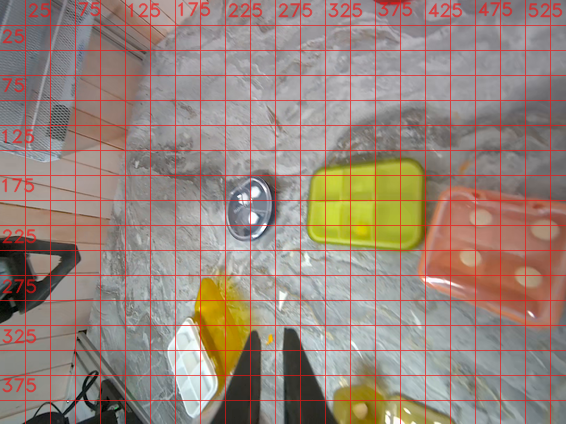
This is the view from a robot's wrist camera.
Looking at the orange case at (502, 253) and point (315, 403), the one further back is the orange case at (502, 253).
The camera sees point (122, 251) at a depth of 51.9 cm.
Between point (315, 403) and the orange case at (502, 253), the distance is 16.3 cm.
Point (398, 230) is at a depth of 18.8 cm.
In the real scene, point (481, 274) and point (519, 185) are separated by 6.4 cm, point to point.
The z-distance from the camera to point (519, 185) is 16.9 cm.
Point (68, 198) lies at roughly 54.4 cm from the camera.
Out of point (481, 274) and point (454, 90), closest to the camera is point (481, 274).
